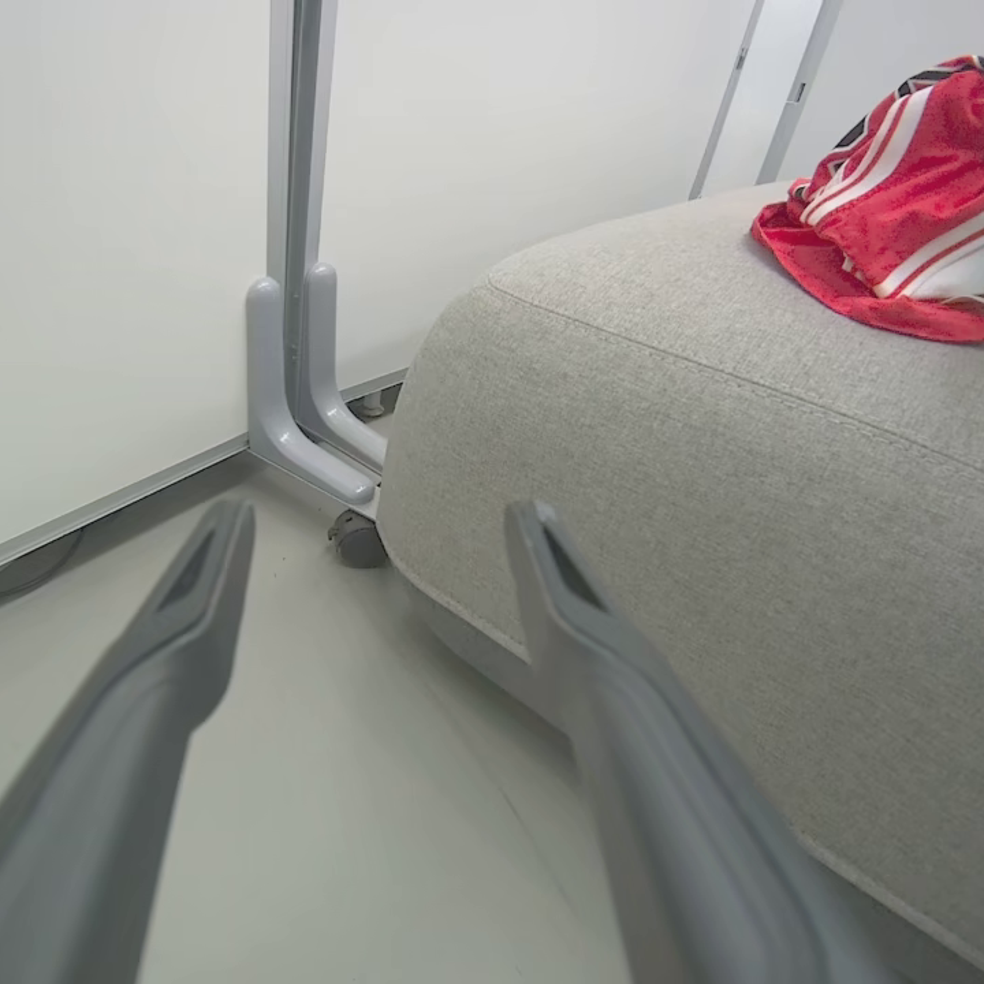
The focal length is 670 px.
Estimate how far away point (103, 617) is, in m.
0.586
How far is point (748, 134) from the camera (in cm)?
125.3
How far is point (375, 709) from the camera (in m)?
0.541
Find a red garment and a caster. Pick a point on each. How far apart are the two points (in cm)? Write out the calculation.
Red garment: at (878, 216), depth ≈ 34.0 cm
Caster: at (356, 541), depth ≈ 65.6 cm
Offset across the image ≈ 35.5 cm
Depth offset = 65.6 - 34.0 = 31.6 cm
Total distance = sqrt(offset across the image^2 + depth offset^2) = sqrt(35.5^2 + 31.6^2) = 47.5 cm
